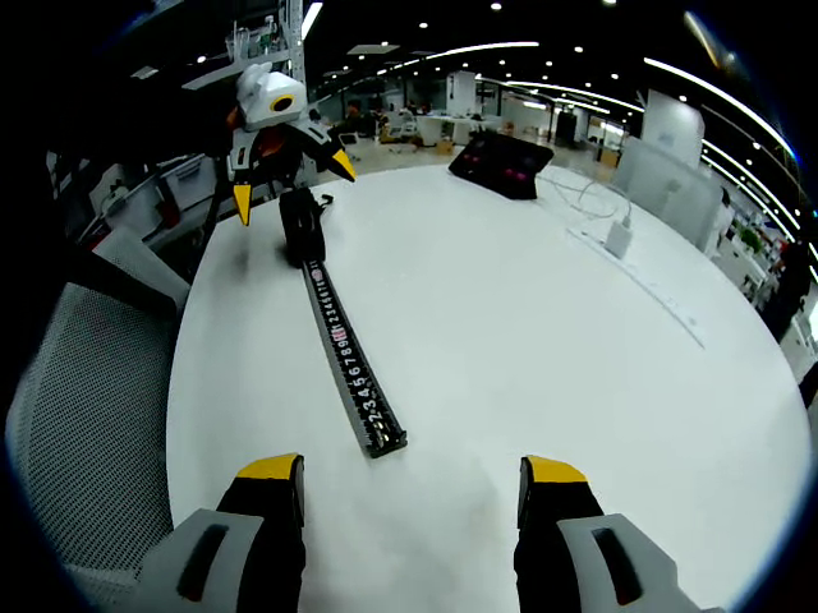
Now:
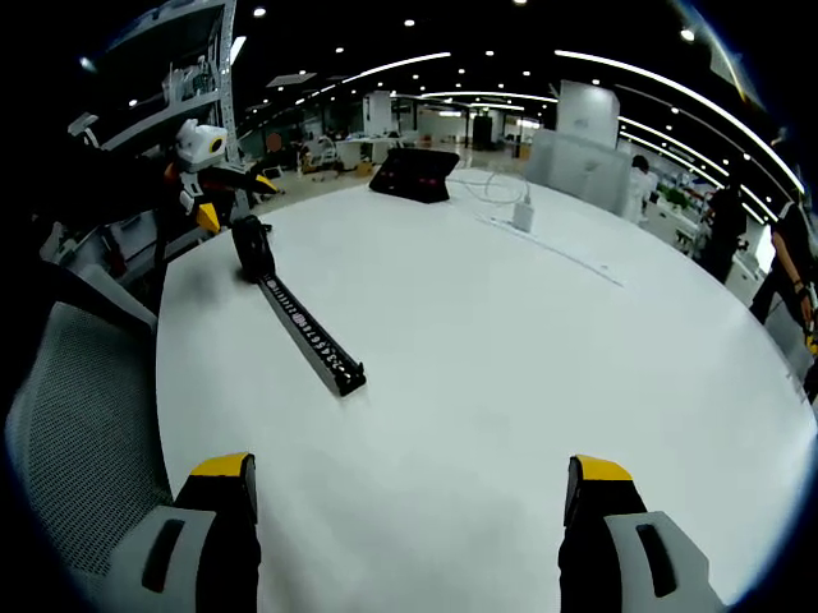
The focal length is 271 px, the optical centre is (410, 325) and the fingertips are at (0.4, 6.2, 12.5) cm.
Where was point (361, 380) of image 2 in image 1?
[400, 445]
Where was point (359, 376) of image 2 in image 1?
[399, 440]
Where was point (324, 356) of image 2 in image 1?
[360, 401]
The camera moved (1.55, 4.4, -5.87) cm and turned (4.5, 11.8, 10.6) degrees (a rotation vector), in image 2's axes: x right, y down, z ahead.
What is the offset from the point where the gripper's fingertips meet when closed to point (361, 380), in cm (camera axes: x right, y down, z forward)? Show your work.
Match in image 1: (400, 445)
Lens distortion: small
With the camera's turn undone = (400, 445) rotated by (-4.5, -11.8, -10.6) degrees = (368, 479)
Disparity in y = 479 - 380 = 99 px
Pixels from centre = 479 - 325 = 154 px
Depth = (focal length * move down - pixels from centre * move ahead) / disparity = (271 * 4.4 - 154 * (-5.87)) / 99 = (1192.4 - (-903.98)) / 99 = 2096.38 / 99 = 21.2 cm
Right of the camera = (x - centre x) * depth / focal length = (361 - 410) * 21.2 / 271 = -3.8 cm
Down from the camera = (y - centre y) * depth / focal length = (380 - 325) * 21.2 / 271 = 4.3 cm
Offset = (right, down, depth) - fingertips = (-3.8, 4.3, 21.2) - (0.4, 6.2, 12.5) = (-4.2, -1.9, 8.7) cm
Between the fingers? no
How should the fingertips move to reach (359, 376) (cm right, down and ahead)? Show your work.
Match in image 1: (399, 440)
Lens distortion: small
With the camera's turn undone = (399, 440) rotated by (-4.5, -11.8, -10.6) degrees = (366, 474)
Disparity in y = 474 - 376 = 98 px
Pixels from centre = 474 - 325 = 149 px
Depth = (focal length * move down - pixels from centre * move ahead) / disparity = (271 * 4.4 - 149 * (-5.87)) / 98 = (1192.4 - (-874.63)) / 98 = 2067.03 / 98 = 21.1 cm
Right of the camera ≈ -4.1 cm
Down from the camera ≈ 4.0 cm
Offset = (right, down, depth) - fingertips = (-4.1, 4.0, 21.1) - (0.4, 6.2, 12.5) = (-4.5, -2.2, 8.6) cm
Between the fingers? no
